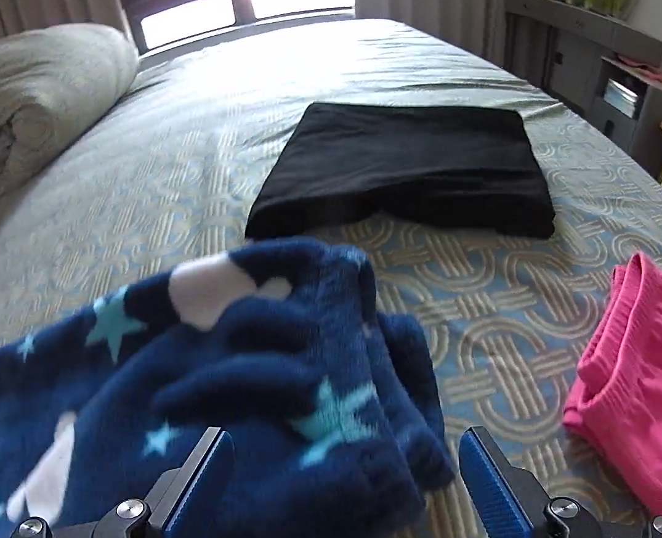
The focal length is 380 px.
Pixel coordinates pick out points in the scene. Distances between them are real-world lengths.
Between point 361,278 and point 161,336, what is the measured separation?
128 mm

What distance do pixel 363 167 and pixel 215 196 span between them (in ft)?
0.532

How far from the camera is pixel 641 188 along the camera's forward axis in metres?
0.346

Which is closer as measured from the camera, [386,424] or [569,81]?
[386,424]

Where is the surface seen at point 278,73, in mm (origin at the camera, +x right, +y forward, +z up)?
(-114, 731, 422)

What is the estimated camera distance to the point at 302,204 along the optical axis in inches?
11.76

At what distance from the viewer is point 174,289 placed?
0.753 feet

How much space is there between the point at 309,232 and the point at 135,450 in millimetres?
216

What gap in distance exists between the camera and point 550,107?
0.499 m

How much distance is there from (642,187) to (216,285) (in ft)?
1.581

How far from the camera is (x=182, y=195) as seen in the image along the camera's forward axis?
0.413 metres

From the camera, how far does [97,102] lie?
0.758 meters

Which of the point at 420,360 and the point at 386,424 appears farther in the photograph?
the point at 420,360

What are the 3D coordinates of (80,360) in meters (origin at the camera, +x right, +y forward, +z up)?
(-0.180, 0.225, -0.057)

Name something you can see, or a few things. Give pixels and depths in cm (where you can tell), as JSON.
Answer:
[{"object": "folded black garment", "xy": [407, 171], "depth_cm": 32.2}, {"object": "pants", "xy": [271, 393], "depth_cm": 16.7}, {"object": "rolled duvet", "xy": [19, 110]}]

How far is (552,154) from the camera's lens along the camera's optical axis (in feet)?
1.295

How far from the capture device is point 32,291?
1.151 ft

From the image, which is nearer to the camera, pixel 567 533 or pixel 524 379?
pixel 567 533
